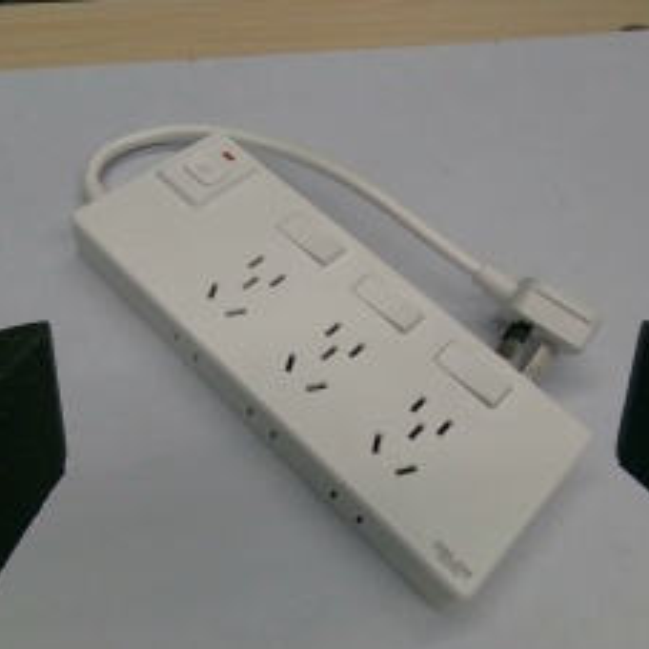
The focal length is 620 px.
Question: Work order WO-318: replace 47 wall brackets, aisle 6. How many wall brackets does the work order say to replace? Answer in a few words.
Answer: 47 wall brackets

Question: What's the camera depth reading for the power strip seen at column 324, row 378? Answer in centimeters. No need to be exact.
Answer: 23 centimetres.

Question: What would you say the width of the power strip seen at column 324, row 378 is? Answer in centimeters. No need to be exact.
Answer: 9 centimetres.

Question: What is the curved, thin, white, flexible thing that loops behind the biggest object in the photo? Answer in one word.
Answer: Cable

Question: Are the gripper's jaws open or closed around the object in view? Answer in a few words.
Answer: Open, not touching it

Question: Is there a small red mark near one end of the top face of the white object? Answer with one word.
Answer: Yes

